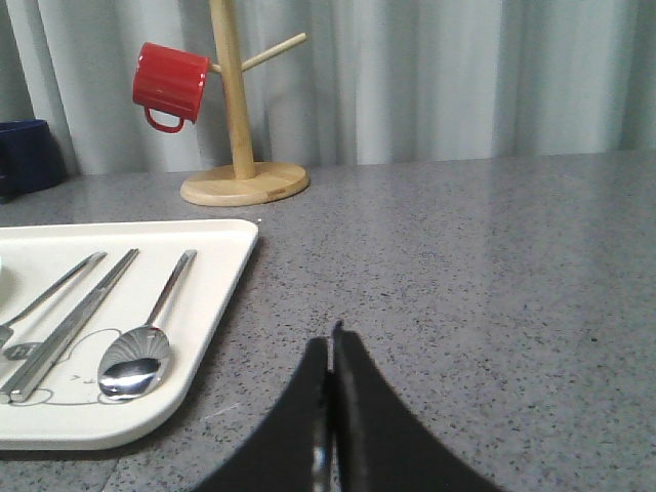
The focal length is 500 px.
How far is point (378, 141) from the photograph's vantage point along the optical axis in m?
0.66

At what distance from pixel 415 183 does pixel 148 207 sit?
0.30 meters

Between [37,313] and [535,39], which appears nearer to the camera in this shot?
[37,313]

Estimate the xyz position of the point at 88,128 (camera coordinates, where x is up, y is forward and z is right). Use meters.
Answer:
(0.142, 0.687, -0.319)

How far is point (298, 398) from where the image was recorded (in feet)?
0.28

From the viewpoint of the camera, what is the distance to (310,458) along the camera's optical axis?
0.224ft

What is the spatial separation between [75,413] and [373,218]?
1.002 feet

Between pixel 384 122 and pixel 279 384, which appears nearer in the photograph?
pixel 279 384

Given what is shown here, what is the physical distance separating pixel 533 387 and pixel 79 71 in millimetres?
652

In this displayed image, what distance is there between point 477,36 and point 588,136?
0.19m

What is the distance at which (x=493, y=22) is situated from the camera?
59.7cm

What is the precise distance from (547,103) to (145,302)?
539 mm

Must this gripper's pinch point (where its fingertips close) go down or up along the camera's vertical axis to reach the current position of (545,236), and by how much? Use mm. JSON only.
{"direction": "up", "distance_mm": 30}

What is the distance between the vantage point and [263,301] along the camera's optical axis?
13.67 inches

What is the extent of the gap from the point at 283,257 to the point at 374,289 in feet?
0.30

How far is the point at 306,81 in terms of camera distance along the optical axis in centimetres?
64.3

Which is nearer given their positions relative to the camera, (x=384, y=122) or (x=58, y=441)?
(x=58, y=441)

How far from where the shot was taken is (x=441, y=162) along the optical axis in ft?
2.17

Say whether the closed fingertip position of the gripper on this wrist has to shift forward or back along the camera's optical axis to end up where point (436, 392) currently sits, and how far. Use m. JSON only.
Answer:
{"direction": "forward", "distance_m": 0.135}

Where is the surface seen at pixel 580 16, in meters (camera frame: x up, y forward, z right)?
(0.253, 0.592, 0.298)

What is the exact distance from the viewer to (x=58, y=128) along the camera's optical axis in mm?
691

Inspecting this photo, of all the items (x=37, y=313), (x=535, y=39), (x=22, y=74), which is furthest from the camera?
(x=22, y=74)

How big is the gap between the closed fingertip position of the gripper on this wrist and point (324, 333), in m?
0.19

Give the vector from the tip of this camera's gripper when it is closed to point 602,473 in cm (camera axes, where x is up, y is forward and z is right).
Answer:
(-6.3, 8.6, 10.7)

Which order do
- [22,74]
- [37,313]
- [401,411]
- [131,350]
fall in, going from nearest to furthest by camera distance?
[401,411]
[131,350]
[37,313]
[22,74]

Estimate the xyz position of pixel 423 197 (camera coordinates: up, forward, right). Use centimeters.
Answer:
(3.9, 53.3, 10.5)

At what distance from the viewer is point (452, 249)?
0.41 meters
